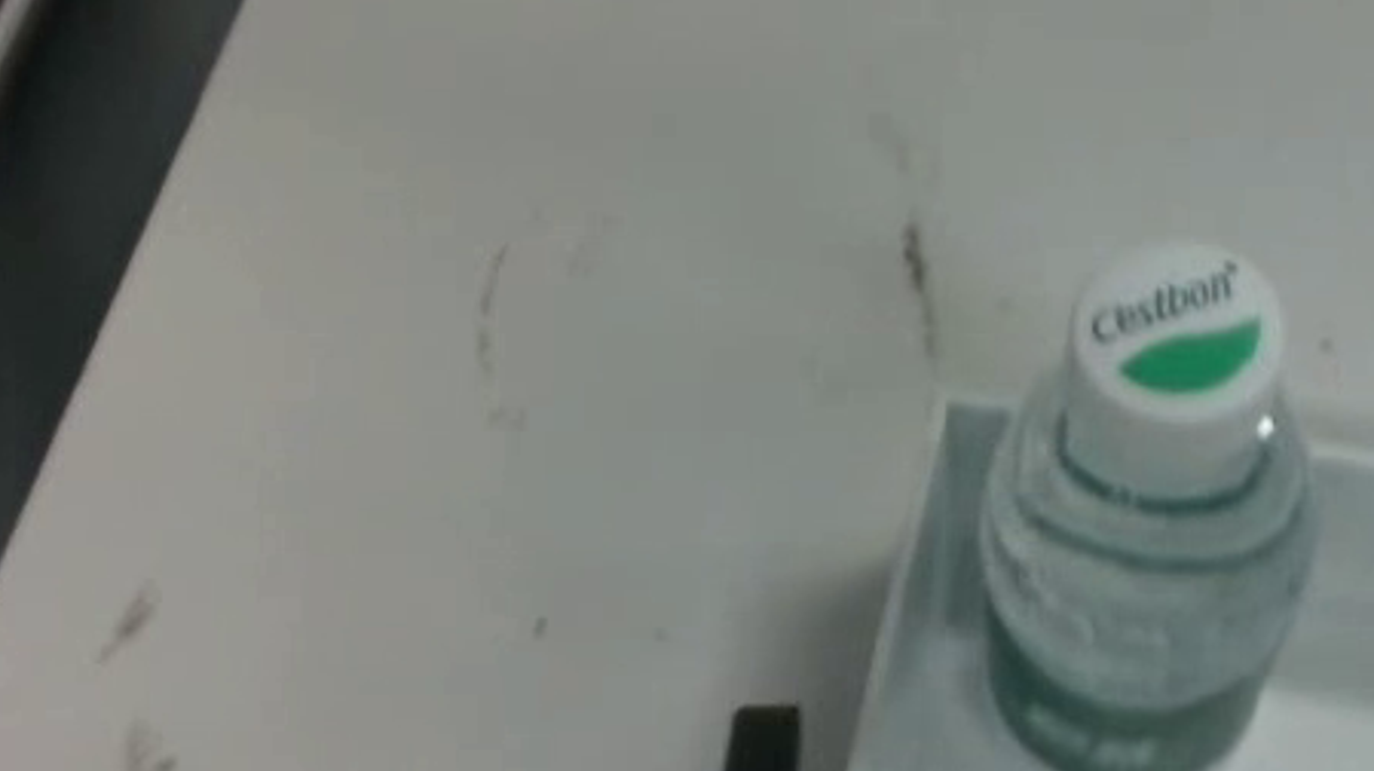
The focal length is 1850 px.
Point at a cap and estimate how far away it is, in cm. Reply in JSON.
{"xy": [1179, 325], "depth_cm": 30.8}
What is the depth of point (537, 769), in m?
0.44
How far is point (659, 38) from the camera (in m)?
0.54
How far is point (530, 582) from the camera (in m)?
0.47
